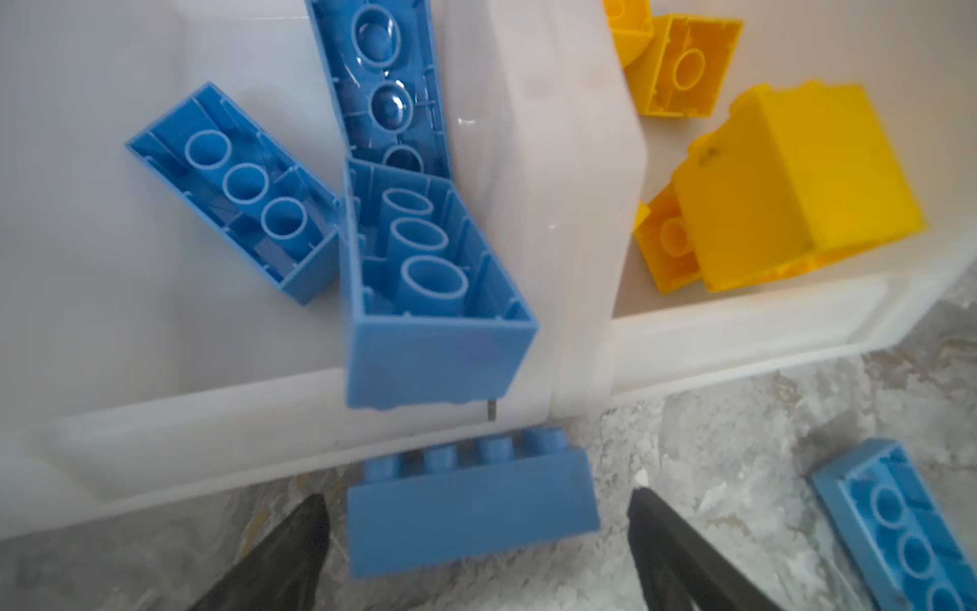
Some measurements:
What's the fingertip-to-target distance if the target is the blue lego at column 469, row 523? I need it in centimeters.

0.8 centimeters

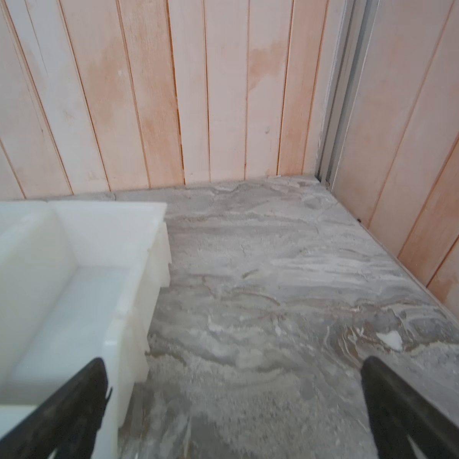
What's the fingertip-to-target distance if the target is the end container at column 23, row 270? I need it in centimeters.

20.9 centimeters

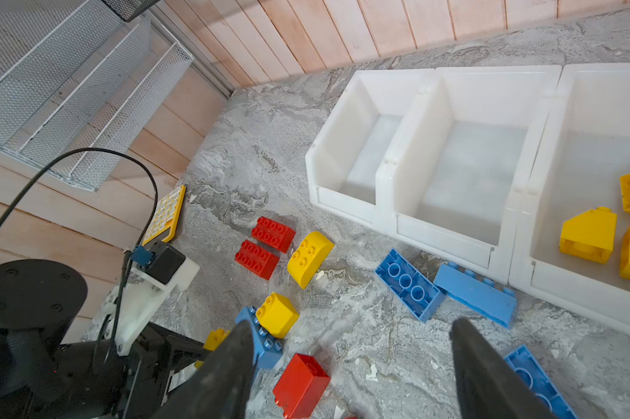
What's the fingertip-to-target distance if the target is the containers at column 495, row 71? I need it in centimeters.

28.1 centimeters

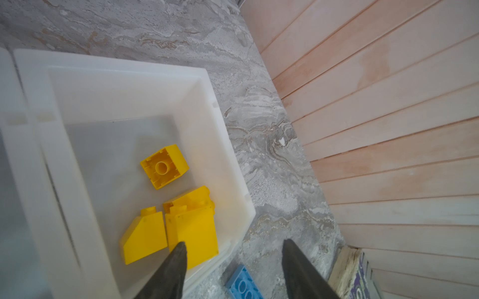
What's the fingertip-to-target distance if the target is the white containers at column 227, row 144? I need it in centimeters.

8.9 centimeters

